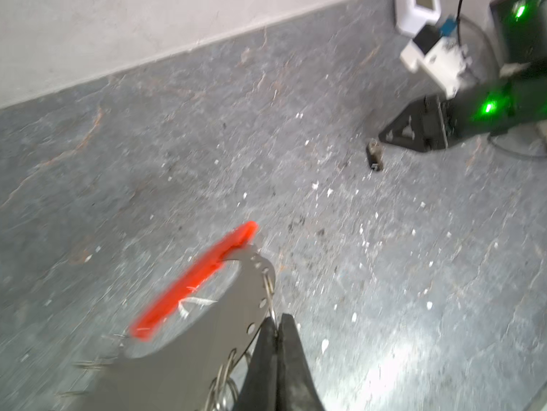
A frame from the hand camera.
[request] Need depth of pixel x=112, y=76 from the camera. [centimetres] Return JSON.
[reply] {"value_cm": 41.5}
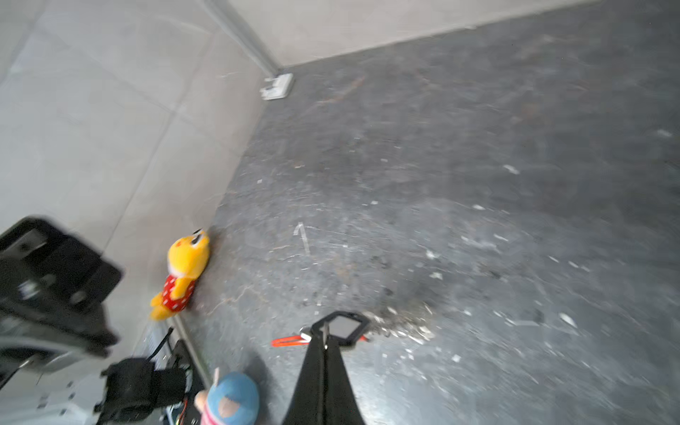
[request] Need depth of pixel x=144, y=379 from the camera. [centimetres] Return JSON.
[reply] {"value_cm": 42.1}
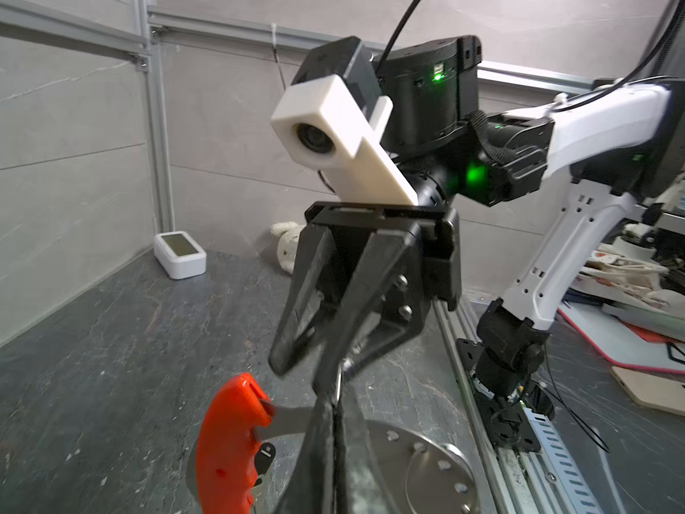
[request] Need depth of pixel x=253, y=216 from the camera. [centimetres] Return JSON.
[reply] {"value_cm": 75.7}
